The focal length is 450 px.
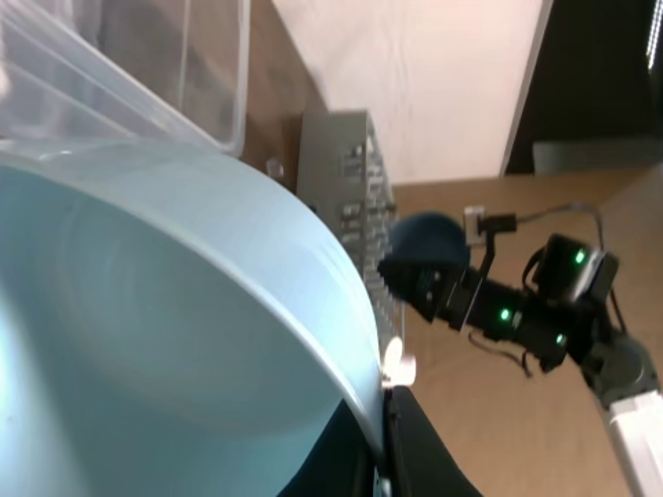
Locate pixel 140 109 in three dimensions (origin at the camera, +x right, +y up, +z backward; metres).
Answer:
(-0.071, 0.052, -0.175)

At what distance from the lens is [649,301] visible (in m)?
1.008

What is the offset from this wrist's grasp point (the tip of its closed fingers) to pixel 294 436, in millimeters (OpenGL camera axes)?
(-20, -30, -58)

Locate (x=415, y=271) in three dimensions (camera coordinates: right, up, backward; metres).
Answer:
(0.084, -0.023, -0.441)

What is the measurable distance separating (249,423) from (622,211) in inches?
47.24

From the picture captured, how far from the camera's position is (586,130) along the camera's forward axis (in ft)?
3.221

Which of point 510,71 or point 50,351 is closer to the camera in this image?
point 50,351

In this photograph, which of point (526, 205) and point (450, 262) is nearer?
point (450, 262)

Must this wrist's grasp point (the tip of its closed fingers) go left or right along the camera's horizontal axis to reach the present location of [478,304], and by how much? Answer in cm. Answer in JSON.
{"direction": "right", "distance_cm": 14.1}

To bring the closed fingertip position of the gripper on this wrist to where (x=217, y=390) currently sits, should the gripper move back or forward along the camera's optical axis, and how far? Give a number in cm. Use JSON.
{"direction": "forward", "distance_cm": 5.9}

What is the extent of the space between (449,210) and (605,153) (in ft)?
1.346

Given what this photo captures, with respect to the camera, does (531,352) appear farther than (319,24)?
No

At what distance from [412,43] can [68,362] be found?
0.664 metres

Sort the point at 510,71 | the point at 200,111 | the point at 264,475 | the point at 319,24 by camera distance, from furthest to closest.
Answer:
the point at 510,71 > the point at 319,24 > the point at 200,111 > the point at 264,475

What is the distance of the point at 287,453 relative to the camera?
152 millimetres

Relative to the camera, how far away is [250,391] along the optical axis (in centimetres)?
15.4

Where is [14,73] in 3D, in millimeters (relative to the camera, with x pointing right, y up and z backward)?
(-137, 76, -207)

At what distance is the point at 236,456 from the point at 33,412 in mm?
60

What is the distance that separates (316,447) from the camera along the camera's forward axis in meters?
0.066

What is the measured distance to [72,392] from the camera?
0.464 ft

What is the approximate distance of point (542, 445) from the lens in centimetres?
100.2

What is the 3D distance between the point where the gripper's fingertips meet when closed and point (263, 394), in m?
0.067

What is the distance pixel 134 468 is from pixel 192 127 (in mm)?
128

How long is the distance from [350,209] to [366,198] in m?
0.028

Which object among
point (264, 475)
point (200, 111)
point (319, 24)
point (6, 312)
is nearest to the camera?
point (6, 312)

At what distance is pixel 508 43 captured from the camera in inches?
26.20

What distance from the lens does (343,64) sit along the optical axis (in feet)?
2.361
